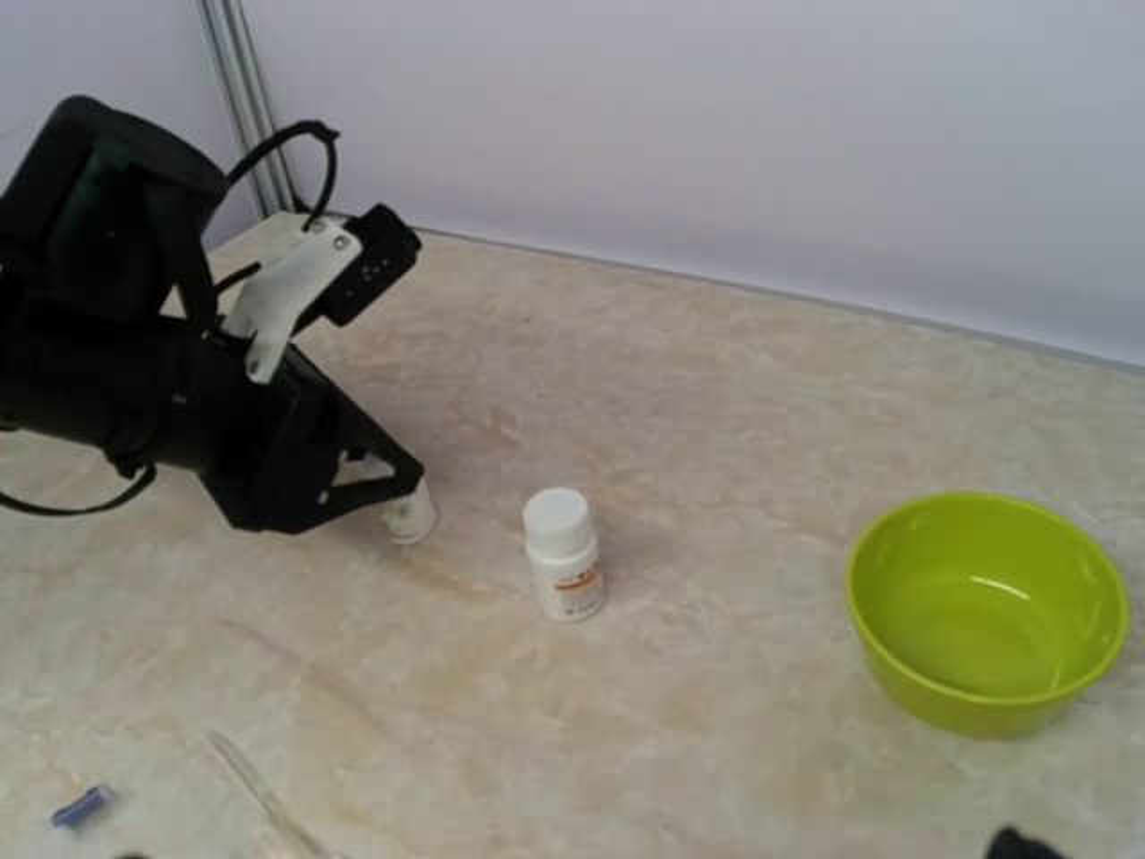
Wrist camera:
- Jaw opening for the white bottle located at [559, 527]? Round it.
- 3 centimeters
- The white bottle located at [559, 527] — how long is it? Round it.
- 6 centimeters
- Give me the range from the camera to the white bottle located at [559, 527]. Round it.
- 39 centimeters
